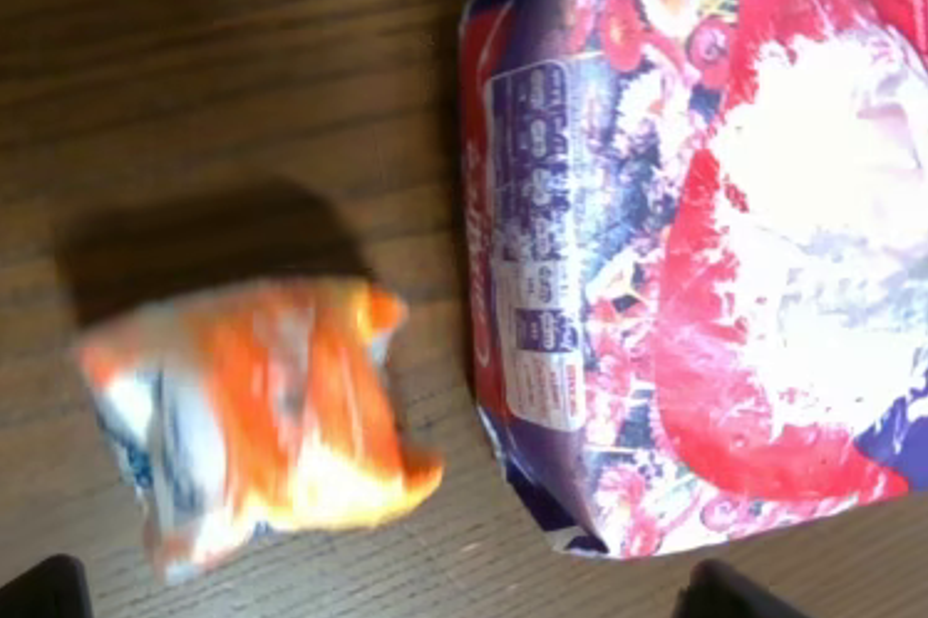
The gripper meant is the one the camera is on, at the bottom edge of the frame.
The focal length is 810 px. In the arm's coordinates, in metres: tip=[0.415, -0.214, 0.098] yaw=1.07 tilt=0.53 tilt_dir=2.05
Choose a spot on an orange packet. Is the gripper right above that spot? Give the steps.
Orange packet: at (232, 371)
Spot straight below the gripper: (264, 479)
Error right in the image ≈ -0.006 m
Error up in the image ≈ 0.022 m
Image right, in the arm's axes = (cos(yaw), sin(yaw)) = (cos(1.07), sin(1.07)) = (0.480, 0.877)
Image up, in the arm's axes = (-sin(yaw), cos(yaw)) = (-0.877, 0.480)
Move = error right * image right + error up * image up = -0.006 * (0.480, 0.877) + 0.022 * (-0.877, 0.480) = (-0.022, 0.005) m
Target = tip + move = (0.415, -0.214) + (-0.022, 0.005) = (0.393, -0.209) m
Distance to move = sqrt((-0.022)^2 + 0.005^2) = 0.023 m
Lined up (within 0.02 m)? 0.023 >= 0.02, so no
